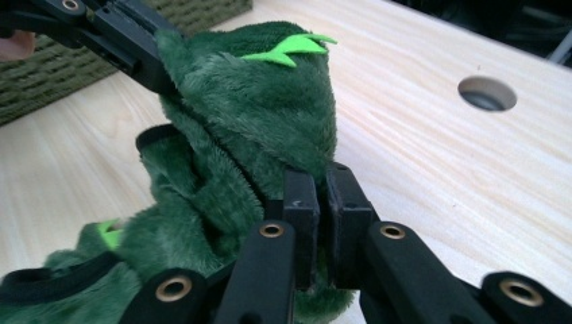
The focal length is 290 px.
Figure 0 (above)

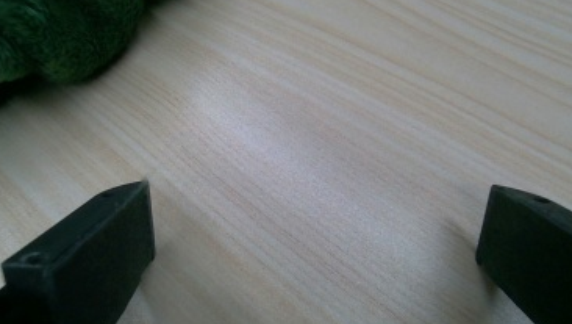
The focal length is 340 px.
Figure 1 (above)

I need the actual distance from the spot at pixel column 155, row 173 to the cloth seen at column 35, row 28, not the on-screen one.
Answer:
56mm
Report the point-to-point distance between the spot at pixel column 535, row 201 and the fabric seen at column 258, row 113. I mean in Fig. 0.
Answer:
221mm
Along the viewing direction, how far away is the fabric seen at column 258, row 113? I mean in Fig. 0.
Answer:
91mm
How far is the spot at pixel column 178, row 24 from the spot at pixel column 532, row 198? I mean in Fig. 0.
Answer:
381mm
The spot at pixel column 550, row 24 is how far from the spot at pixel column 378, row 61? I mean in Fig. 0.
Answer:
1663mm
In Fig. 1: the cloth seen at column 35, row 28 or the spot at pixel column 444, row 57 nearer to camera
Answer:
the cloth seen at column 35, row 28
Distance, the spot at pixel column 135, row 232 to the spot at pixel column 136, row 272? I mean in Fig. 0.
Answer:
20mm
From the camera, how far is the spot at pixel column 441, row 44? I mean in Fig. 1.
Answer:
139mm
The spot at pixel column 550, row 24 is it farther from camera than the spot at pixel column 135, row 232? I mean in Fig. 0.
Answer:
yes
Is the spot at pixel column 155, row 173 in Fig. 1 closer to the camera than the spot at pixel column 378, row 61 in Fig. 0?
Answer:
yes
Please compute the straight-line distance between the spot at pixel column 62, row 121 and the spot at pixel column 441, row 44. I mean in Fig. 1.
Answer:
147mm
